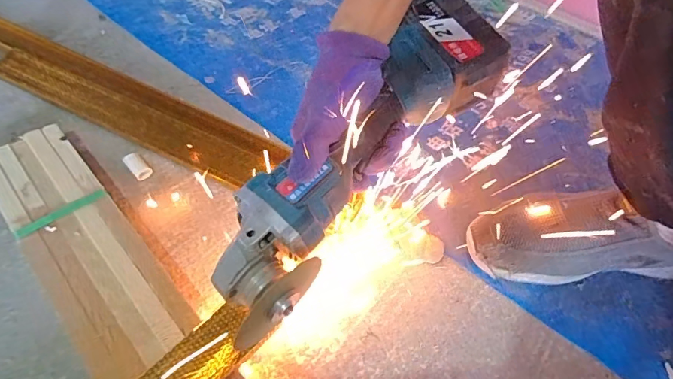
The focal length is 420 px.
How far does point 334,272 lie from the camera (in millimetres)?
448

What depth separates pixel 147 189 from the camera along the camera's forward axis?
0.514 metres

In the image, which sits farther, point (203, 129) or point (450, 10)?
point (203, 129)

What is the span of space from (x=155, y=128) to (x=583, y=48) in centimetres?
74.0

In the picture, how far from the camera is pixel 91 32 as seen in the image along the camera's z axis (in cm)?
71.5

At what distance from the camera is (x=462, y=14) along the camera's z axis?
40.5 centimetres

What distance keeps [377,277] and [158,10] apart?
0.649m

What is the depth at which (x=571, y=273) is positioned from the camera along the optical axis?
430mm

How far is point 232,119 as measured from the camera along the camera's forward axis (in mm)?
580

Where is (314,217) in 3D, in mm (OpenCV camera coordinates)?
(-17, 22, 333)

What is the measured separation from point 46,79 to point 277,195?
1.502 ft

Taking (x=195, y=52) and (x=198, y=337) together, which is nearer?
(x=198, y=337)

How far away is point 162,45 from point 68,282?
1.460 ft

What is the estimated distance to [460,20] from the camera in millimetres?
402

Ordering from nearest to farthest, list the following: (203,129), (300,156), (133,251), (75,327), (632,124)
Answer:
1. (632,124)
2. (300,156)
3. (75,327)
4. (133,251)
5. (203,129)

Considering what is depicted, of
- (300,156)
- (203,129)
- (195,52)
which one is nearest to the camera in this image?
(300,156)

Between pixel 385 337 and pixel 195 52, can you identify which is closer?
pixel 385 337

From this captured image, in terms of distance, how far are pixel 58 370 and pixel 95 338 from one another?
53 millimetres

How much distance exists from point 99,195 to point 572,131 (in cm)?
62.8

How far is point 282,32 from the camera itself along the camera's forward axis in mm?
750

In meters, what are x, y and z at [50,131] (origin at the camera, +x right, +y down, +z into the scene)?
(-0.343, -0.070, 0.524)

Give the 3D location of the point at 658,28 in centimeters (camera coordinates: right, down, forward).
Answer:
(15.2, -7.6, 19.1)

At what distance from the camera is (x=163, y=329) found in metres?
0.372
